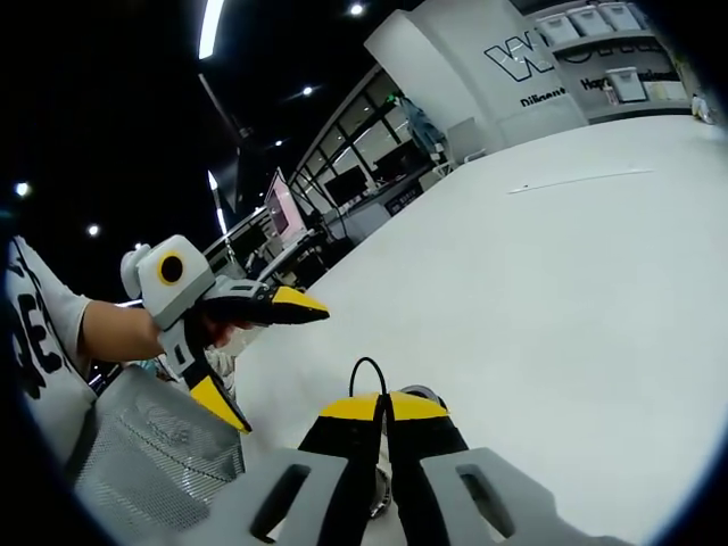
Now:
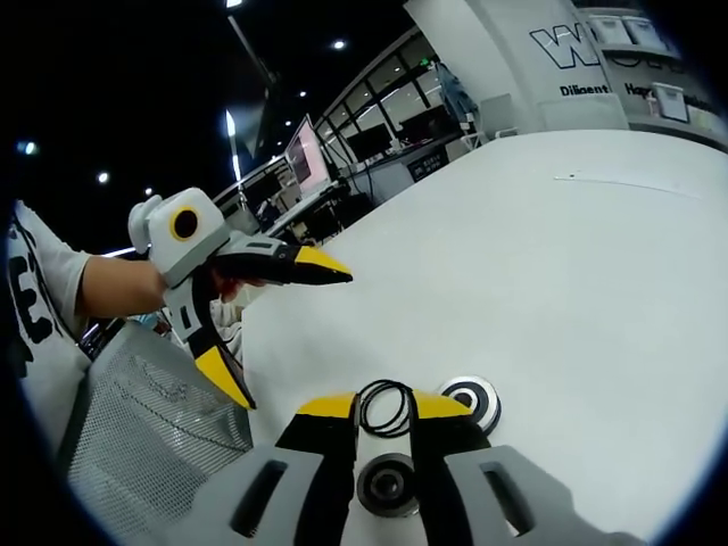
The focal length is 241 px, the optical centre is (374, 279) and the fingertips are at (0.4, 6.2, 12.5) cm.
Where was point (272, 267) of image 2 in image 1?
[253, 309]
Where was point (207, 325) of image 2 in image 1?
[200, 360]
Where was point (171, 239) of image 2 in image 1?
[159, 284]
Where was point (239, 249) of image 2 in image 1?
[224, 293]
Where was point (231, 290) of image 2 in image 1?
[223, 334]
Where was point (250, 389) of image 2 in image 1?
[245, 414]
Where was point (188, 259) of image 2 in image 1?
[177, 303]
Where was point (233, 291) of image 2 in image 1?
[225, 335]
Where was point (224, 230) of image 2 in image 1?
[209, 274]
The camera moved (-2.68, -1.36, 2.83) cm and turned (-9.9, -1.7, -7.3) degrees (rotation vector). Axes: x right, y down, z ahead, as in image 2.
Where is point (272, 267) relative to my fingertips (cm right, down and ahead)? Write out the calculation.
Same point in image 1: (253, 309)
Lens distortion: too large to triangulate
Depth ≈ 19.2 cm
Right of the camera ≈ -8.7 cm
Down from the camera ≈ -1.0 cm
Offset = (right, down, depth) - fingertips = (-8.7, -1.0, 19.2) - (0.4, 6.2, 12.5) = (-9.1, -7.2, 6.7) cm
Between the fingers? no
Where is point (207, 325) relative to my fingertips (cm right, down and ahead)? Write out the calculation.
Same point in image 1: (200, 360)
Lens distortion: too large to triangulate
Depth ≈ 14.5 cm
Right of the camera ≈ -12.3 cm
Down from the camera ≈ 3.4 cm
Offset = (right, down, depth) - fingertips = (-12.3, 3.4, 14.5) - (0.4, 6.2, 12.5) = (-12.7, -2.8, 2.0) cm
Between the fingers? no
